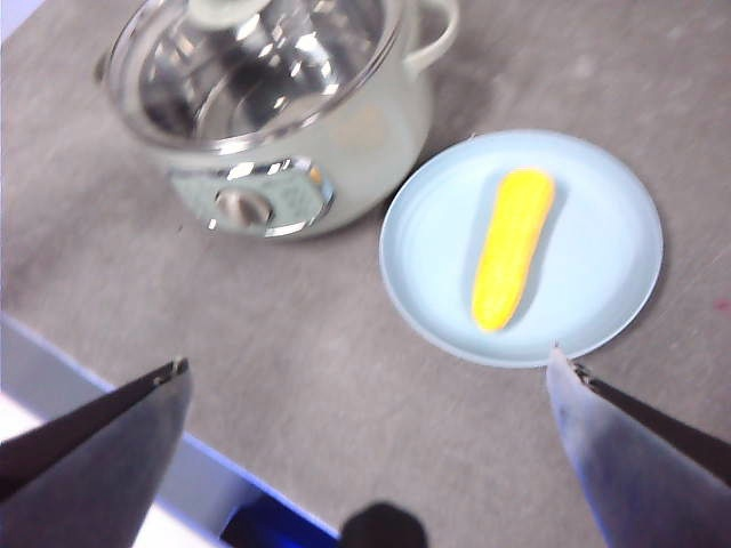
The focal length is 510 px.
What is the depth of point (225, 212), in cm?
36.6
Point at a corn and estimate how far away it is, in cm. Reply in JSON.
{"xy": [511, 262], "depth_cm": 36.4}
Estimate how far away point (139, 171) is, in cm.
54.9
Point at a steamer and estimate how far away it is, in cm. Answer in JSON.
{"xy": [286, 103], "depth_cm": 49.6}
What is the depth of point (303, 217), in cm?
37.7
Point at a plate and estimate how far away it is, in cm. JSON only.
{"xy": [605, 204], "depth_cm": 39.9}
